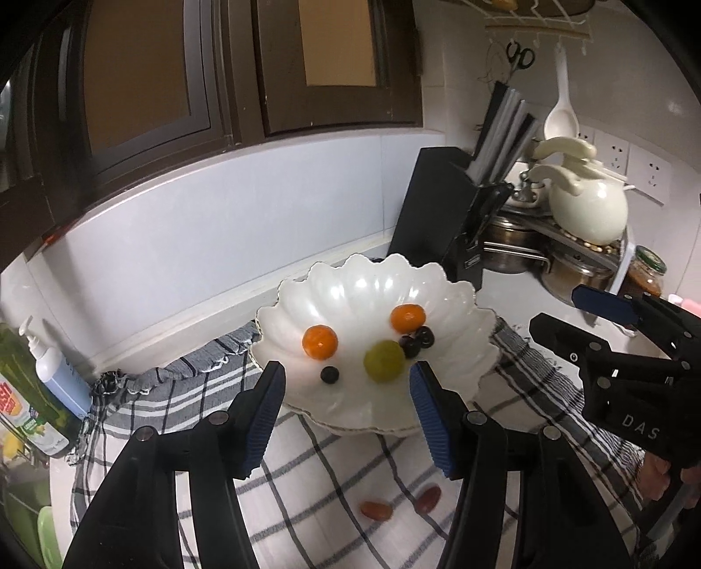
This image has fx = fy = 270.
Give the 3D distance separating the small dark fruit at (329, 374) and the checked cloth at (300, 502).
roughly 150 mm

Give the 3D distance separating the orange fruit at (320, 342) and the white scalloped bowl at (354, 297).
roughly 111 mm

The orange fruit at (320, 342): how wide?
roughly 44 mm

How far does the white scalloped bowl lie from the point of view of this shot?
roughly 405 mm

